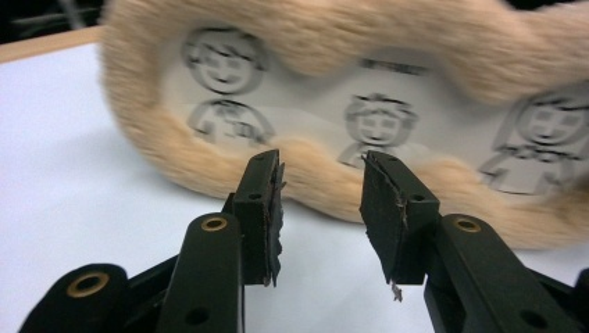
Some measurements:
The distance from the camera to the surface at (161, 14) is 14.1cm.
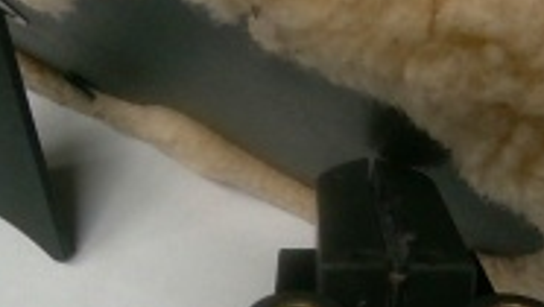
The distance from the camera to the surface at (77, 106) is 20.6cm.
